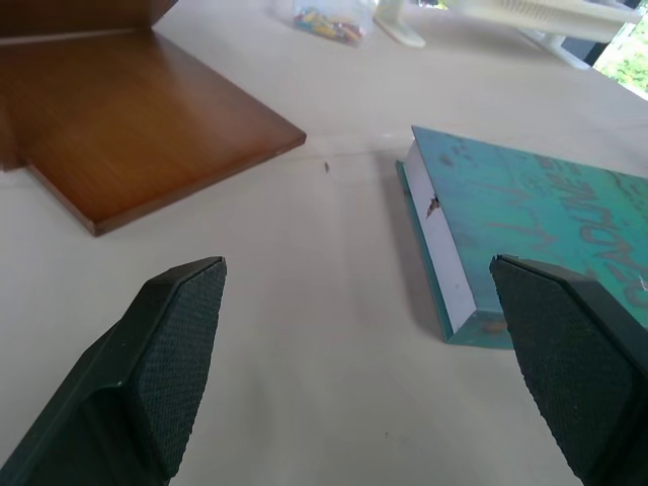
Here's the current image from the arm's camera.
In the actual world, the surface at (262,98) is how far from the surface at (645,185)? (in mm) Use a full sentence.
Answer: The direct distance between the surface at (262,98) and the surface at (645,185) works out to 338 millimetres.
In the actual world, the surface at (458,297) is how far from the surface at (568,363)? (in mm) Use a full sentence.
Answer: The direct distance between the surface at (458,297) and the surface at (568,363) works out to 137 millimetres.
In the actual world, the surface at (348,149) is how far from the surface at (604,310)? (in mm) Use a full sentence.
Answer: The direct distance between the surface at (348,149) and the surface at (604,310) works out to 274 millimetres.
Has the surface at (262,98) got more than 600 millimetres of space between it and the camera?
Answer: No.
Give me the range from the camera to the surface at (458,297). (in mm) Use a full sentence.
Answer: The camera's distance to the surface at (458,297) comes out to 206 millimetres.
